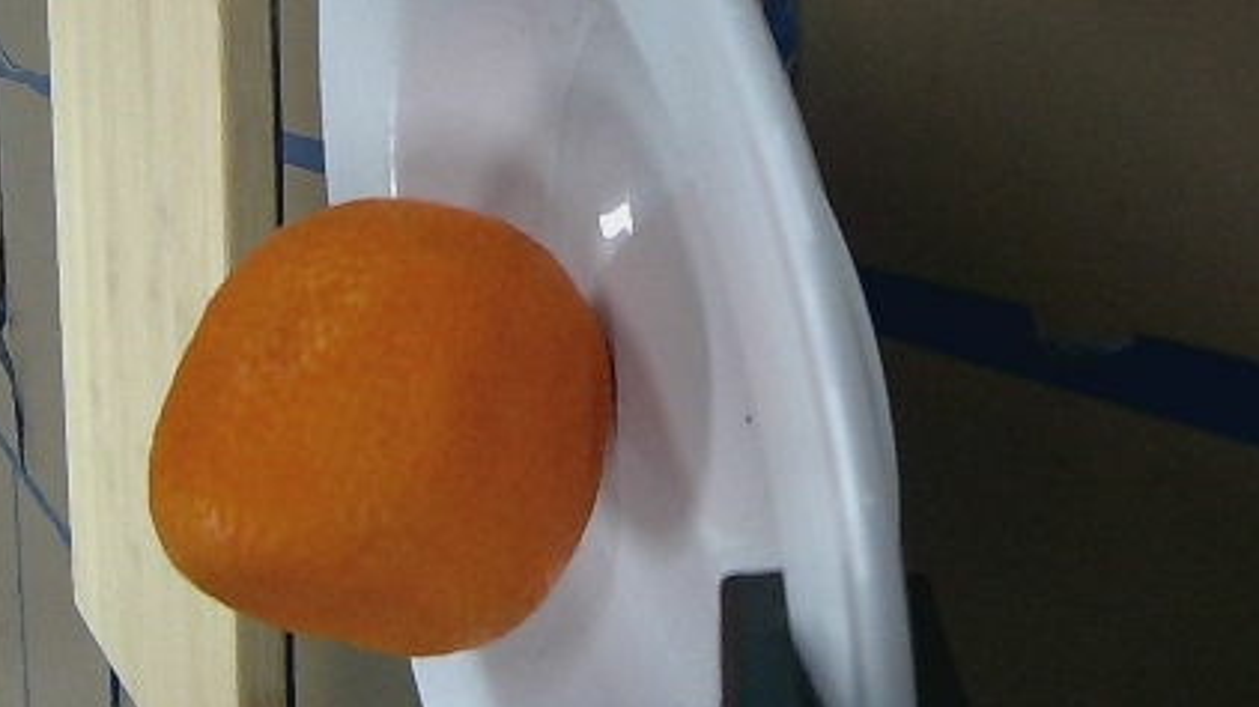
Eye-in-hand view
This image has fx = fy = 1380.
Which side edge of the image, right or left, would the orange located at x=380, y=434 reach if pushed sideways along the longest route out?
Right
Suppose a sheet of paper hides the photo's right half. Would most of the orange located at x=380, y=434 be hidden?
No
